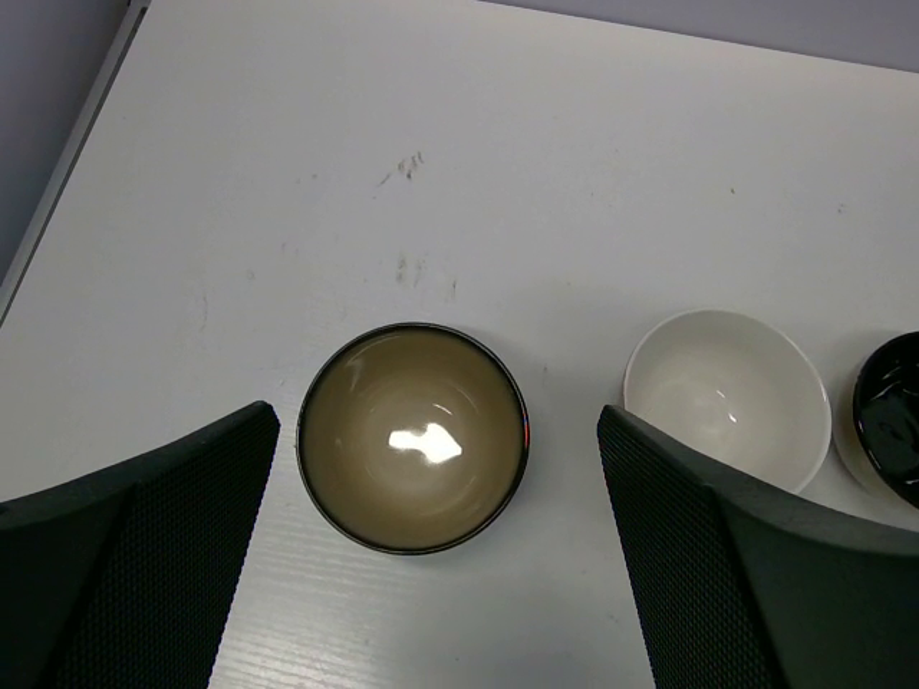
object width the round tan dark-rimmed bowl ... 0.123 metres
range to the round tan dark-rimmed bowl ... 0.348 metres
